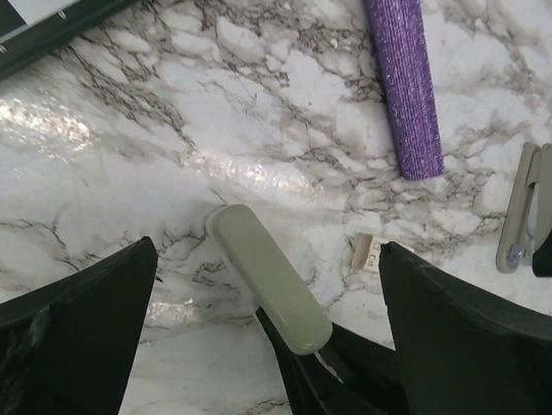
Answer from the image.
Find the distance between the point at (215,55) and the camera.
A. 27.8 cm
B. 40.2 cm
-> A
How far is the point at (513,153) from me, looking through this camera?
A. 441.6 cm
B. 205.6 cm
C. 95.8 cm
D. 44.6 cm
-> D
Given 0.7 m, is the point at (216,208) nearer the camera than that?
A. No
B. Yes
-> B
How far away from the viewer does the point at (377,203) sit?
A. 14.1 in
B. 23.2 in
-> A
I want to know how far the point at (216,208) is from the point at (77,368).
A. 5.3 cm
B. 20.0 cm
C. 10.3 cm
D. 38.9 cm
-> B
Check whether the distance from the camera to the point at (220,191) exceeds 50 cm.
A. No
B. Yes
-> A
